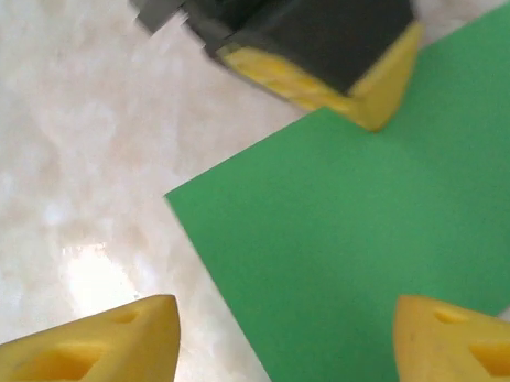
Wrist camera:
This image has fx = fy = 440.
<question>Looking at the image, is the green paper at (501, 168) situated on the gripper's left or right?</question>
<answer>right</answer>
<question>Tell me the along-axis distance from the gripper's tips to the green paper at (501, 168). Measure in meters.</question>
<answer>0.087</answer>
